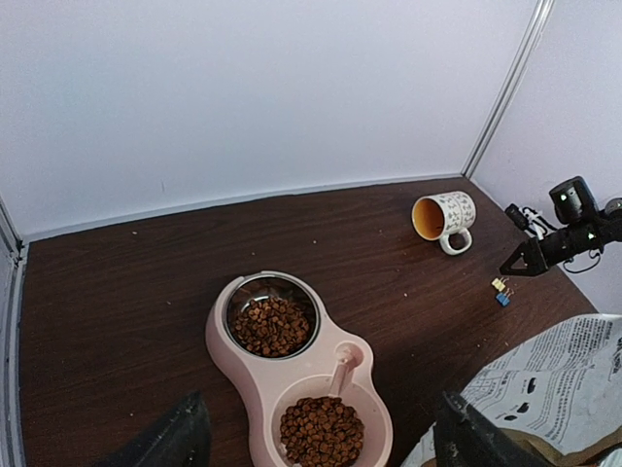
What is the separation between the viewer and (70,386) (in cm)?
28.9

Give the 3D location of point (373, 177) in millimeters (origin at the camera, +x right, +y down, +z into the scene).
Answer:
(132, -162, 785)

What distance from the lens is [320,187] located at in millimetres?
696

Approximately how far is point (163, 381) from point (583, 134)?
3.323 ft

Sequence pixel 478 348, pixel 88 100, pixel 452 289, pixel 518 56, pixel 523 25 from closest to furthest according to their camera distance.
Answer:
pixel 88 100
pixel 478 348
pixel 452 289
pixel 523 25
pixel 518 56

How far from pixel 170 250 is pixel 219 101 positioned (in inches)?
9.87

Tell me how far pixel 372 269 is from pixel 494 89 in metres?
0.663

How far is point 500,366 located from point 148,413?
1.306 ft

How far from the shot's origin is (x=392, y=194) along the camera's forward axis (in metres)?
0.745

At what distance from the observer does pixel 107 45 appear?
329 millimetres

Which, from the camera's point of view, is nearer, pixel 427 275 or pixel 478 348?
pixel 478 348

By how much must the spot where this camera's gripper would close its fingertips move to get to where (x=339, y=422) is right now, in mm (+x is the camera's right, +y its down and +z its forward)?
(21, 142, 229)

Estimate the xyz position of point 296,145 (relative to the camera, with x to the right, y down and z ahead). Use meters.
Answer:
(-0.044, -0.190, 0.616)

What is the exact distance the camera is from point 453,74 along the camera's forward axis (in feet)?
2.194

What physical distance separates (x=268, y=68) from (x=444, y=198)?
0.403 meters

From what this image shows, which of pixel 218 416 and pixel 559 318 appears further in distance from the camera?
pixel 559 318

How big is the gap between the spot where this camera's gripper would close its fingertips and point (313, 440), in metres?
0.260

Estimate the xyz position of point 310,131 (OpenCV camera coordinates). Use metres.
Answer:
(-0.018, -0.216, 0.609)

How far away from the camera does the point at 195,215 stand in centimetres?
55.0

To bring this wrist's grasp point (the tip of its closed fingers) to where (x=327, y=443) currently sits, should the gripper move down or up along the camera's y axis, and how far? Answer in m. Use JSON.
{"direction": "down", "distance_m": 0.157}

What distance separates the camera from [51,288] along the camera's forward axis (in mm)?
370

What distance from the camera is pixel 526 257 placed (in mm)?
510

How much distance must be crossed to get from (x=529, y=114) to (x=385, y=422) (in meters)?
0.881

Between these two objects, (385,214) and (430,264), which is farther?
(385,214)

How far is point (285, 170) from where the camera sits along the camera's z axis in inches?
25.33

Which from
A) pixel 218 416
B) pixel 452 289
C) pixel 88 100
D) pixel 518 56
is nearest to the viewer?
pixel 218 416

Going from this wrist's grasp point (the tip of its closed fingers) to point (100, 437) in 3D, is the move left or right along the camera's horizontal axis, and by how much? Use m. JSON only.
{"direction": "left", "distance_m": 0.243}
